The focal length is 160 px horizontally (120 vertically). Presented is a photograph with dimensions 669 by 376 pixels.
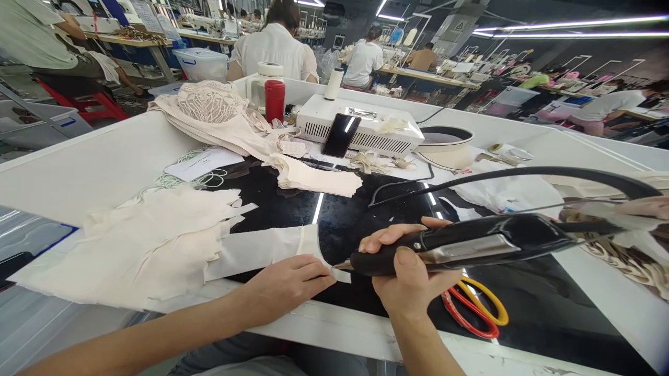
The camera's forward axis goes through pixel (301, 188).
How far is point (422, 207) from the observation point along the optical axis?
1.364ft

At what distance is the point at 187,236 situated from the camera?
0.838ft

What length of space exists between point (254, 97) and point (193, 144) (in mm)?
397

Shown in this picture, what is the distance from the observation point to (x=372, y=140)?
1.706 ft

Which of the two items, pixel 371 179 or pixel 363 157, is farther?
pixel 363 157

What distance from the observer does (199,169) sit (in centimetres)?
39.0

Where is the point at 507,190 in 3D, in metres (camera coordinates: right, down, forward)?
(0.525, 0.008, 0.412)

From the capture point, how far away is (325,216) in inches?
13.71

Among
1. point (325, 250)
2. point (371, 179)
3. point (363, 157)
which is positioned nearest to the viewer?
point (325, 250)

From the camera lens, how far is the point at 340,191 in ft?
1.34

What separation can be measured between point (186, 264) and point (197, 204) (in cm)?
12.2

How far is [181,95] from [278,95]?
0.29m

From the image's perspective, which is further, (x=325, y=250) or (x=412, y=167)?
(x=412, y=167)

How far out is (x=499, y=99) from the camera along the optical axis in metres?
3.60

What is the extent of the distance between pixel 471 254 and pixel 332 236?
210 millimetres

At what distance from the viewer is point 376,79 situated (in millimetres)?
2478

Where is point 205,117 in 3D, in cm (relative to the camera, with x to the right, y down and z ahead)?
(-21.1, -20.3, 35.0)

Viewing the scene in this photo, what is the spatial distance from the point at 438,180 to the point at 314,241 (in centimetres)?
46.2

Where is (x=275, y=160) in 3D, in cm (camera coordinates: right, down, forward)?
(-7.1, -9.7, 42.6)

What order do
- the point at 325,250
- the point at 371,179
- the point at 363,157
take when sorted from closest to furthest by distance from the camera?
1. the point at 325,250
2. the point at 371,179
3. the point at 363,157

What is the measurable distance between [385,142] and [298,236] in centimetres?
46.9

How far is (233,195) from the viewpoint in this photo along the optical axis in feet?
1.14

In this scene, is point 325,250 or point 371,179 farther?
point 371,179
